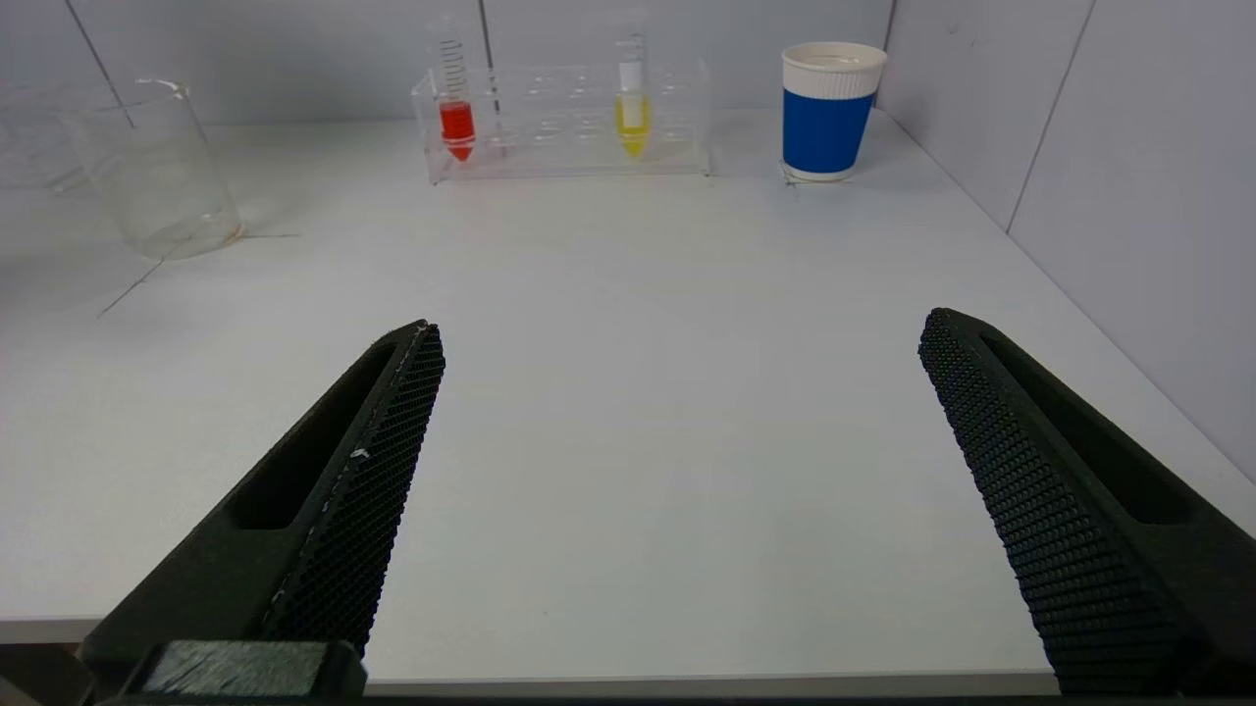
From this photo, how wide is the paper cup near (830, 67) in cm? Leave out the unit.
6.3
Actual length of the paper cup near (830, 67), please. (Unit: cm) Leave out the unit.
10.9
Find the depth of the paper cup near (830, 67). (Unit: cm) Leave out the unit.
45.9
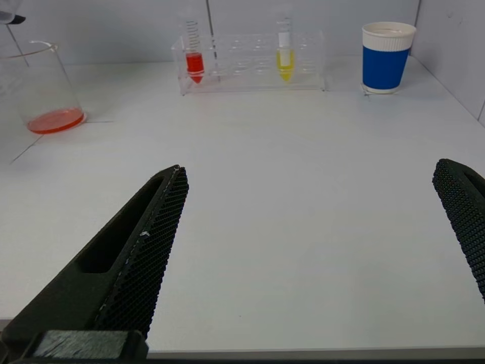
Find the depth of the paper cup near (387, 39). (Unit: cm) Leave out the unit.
45.8
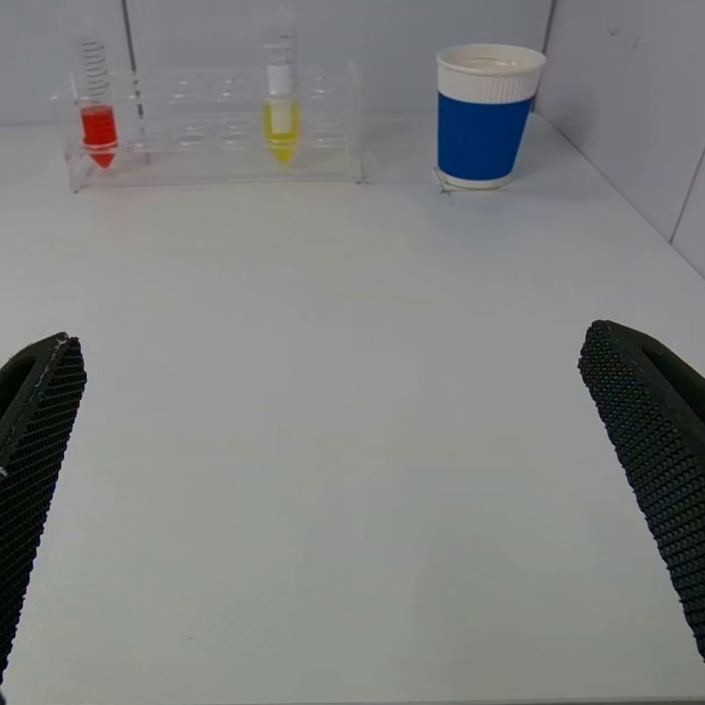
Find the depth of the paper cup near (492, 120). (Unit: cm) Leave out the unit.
47.8
